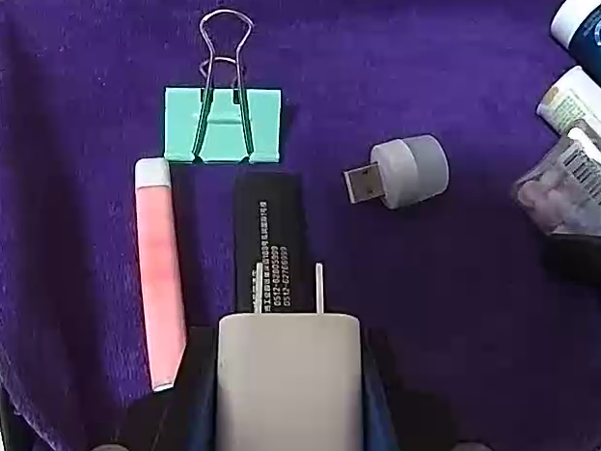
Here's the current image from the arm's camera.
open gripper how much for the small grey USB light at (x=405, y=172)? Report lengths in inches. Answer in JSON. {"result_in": 0.9}
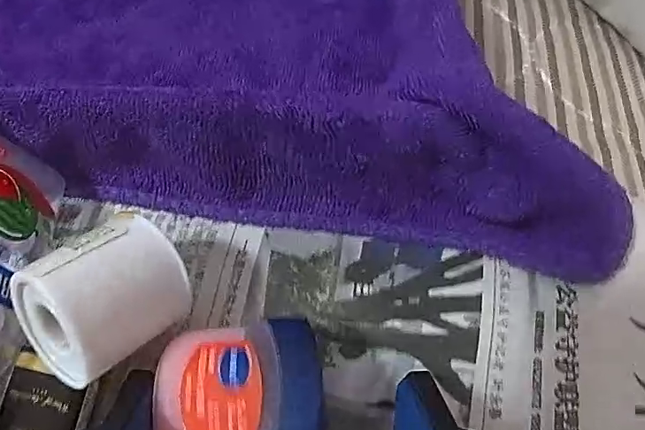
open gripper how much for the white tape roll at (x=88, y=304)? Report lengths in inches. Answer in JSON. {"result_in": 1.1}
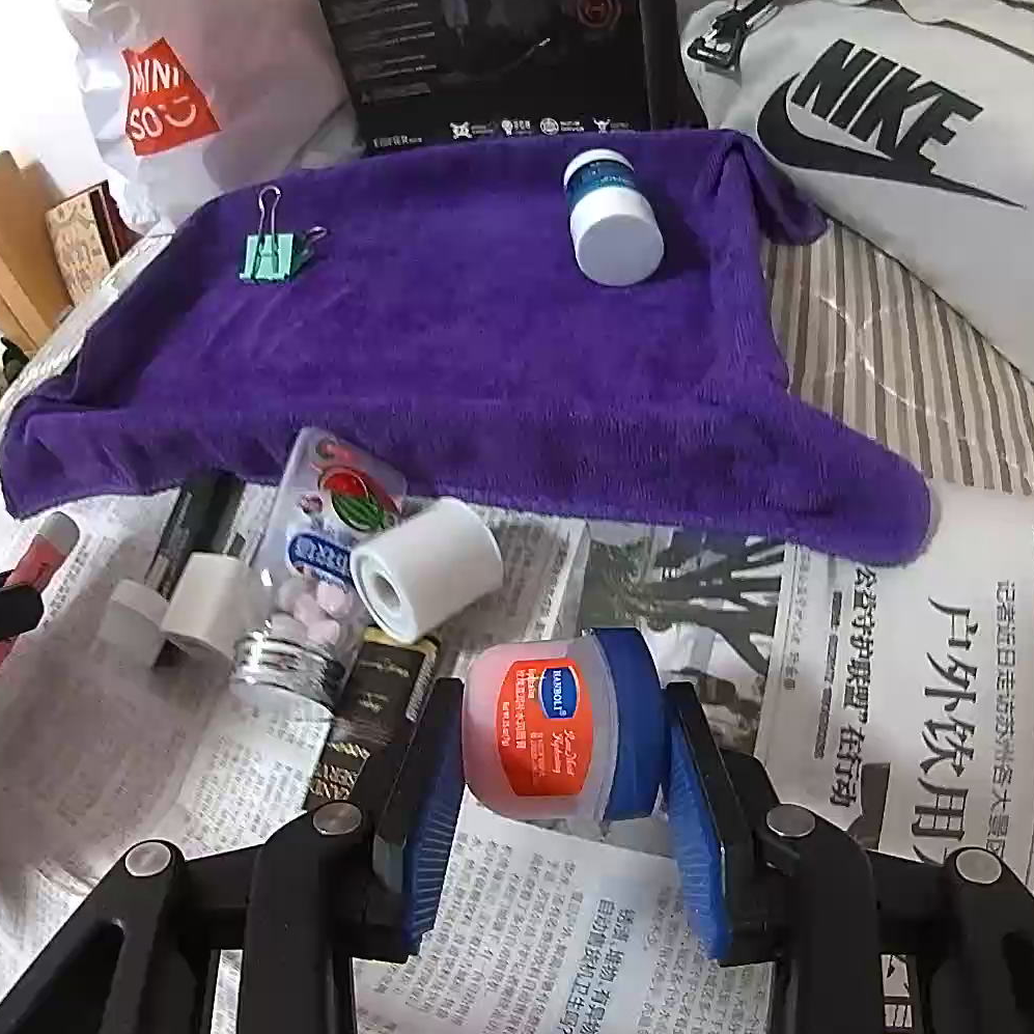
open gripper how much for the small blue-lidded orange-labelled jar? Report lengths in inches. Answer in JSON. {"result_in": 1.3}
